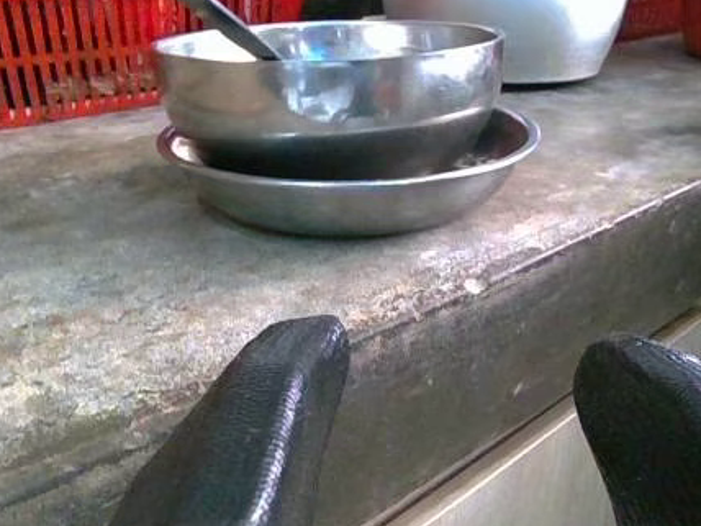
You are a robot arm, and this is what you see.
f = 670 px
Operator: Distance of point (601, 141) from the lens?
A: 0.372 metres
B: 0.779 metres
Robot: A
Operator: From the camera, how far is point (487, 457)?
A: 0.263 metres
B: 0.442 metres
Robot: A
Operator: Is the camera closer to point (120, 313) than to point (256, 348)?
A: No
B: Yes
Robot: A
Operator: what's the gap in depth from point (502, 164) to point (89, 230)
A: 0.037 metres
B: 0.018 metres
Robot: A
